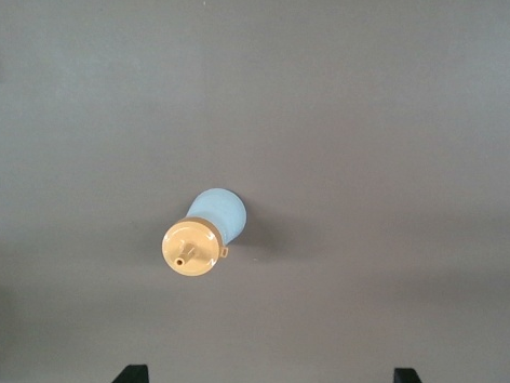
The TCP must translate sideways to align with the sauce bottle located at (205, 236), by 7.4 centimetres to the left.
Looking through the wrist camera, the vertical separation between the gripper's forward line and the sauce bottle located at (205, 236) is 2.4 centimetres up.
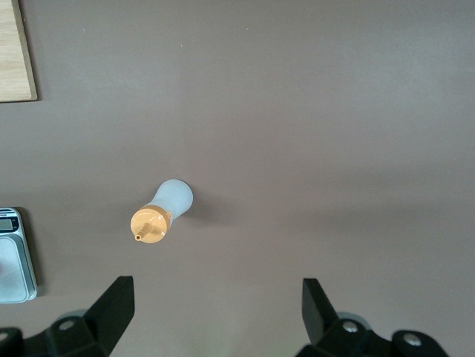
The TCP must translate sideways to align with the sauce bottle located at (161, 211), by 10.0 centimetres to the left.
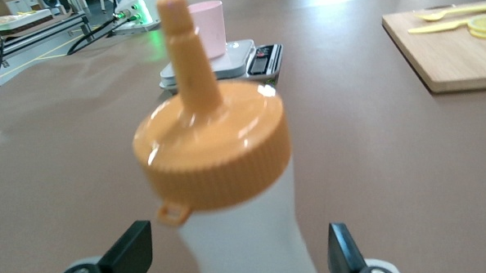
The TCP must translate sideways to align with the bottle located at (245, 245), by 0.4 centimetres to the right.
